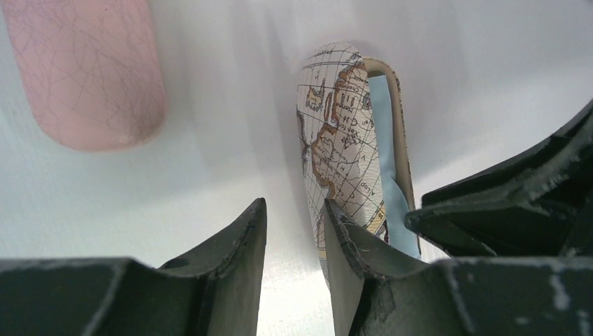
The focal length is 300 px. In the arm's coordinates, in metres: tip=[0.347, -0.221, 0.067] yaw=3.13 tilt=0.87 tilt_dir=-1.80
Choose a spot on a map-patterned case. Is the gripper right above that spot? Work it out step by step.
Map-patterned case: pixel (334, 112)
Spot straight below the gripper: (273, 192)
Gap right in the picture ≈ 0.015 m
Gap up in the picture ≈ 0.044 m
Picture right, in the arm's axes = (cos(yaw), sin(yaw)) = (cos(3.13), sin(3.13)) = (-1.000, 0.012)
Picture up, in the arm's axes = (-sin(yaw), cos(yaw)) = (-0.012, -1.000)
Move = gap right × picture right + gap up × picture up = 0.015 × (-1.000, 0.012) + 0.044 × (-0.012, -1.000) = (-0.016, -0.044) m
New position = tip + move = (0.347, -0.221) + (-0.016, -0.044) = (0.331, -0.265) m
Length of the move = √((-0.016)² + (-0.044)²) = 0.047 m
Lined up (within 0.02 m)? 0.047 ≥ 0.02, so no
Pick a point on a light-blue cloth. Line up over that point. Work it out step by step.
Light-blue cloth: pixel (402, 238)
Spot straight below the gripper: (273, 192)
Gap right in the picture ≈ 0.079 m
Gap up in the picture ≈ -0.029 m
Picture right, in the arm's axes = (cos(yaw), sin(yaw)) = (cos(3.13), sin(3.13)) = (-1.000, 0.012)
Picture up, in the arm's axes = (-sin(yaw), cos(yaw)) = (-0.012, -1.000)
Move = gap right × picture right + gap up × picture up = 0.079 × (-1.000, 0.012) + (-0.029) × (-0.012, -1.000) = (-0.079, 0.030) m
New position = tip + move = (0.347, -0.221) + (-0.079, 0.030) = (0.268, -0.191) m
Length of the move = √((-0.079)² + 0.030²) = 0.085 m
Already lined up (within 0.02 m)? 0.085 ≥ 0.02, so no
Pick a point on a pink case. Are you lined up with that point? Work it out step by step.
Pink case: pixel (83, 40)
Spot straight below the gripper: (273, 192)
Gap right in the picture ≈ -0.097 m
Gap up in the picture ≈ 0.080 m
Picture right, in the arm's axes = (cos(yaw), sin(yaw)) = (cos(3.13), sin(3.13)) = (-1.000, 0.012)
Picture up, in the arm's axes = (-sin(yaw), cos(yaw)) = (-0.012, -1.000)
Move = gap right × picture right + gap up × picture up = -0.097 × (-1.000, 0.012) + 0.080 × (-0.012, -1.000) = (0.096, -0.081) m
New position = tip + move = (0.347, -0.221) + (0.096, -0.081) = (0.443, -0.302) m
Length of the move = √(0.096² + (-0.081)²) = 0.126 m
Lined up (within 0.02 m)? 0.126 ≥ 0.02, so no
